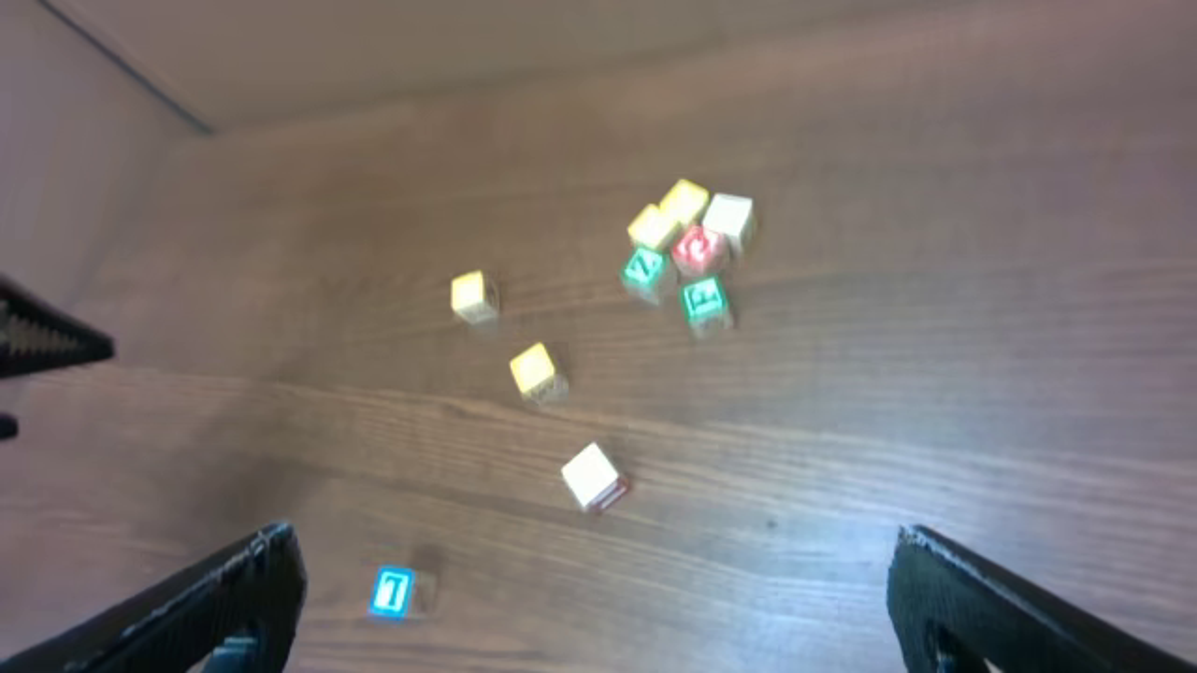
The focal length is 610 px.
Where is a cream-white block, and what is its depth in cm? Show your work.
Position in the image: (590, 475)
Edges: (573, 456), (612, 504)
Apparent size = √((612 - 573)² + (504 - 456)²) = 62 px
Actual size ≈ 4.1 cm
Distance from the camera = focal length × actual size / apparent size = 610 × 4.1 / 62 = 40.3 cm
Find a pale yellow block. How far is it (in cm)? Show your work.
Position in the image: (537, 367)
Edges: (521, 351), (552, 400)
Apparent size = √((552 - 521)² + (400 - 351)²) = 58 px
Actual size ≈ 4.5 cm
Distance from the camera = focal length × actual size / apparent size = 610 × 4.5 / 58 = 47.3 cm
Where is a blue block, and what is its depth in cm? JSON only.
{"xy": [391, 593], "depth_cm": 41.8}
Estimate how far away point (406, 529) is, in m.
0.472
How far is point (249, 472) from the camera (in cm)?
56.3
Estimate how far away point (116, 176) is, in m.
0.906
